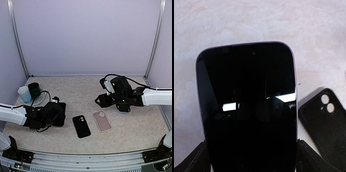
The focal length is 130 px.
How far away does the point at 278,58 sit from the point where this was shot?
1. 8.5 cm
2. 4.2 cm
1.
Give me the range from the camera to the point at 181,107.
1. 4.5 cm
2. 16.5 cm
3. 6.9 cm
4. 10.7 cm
2.
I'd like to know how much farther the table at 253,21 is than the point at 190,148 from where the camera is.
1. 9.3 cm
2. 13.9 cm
1.
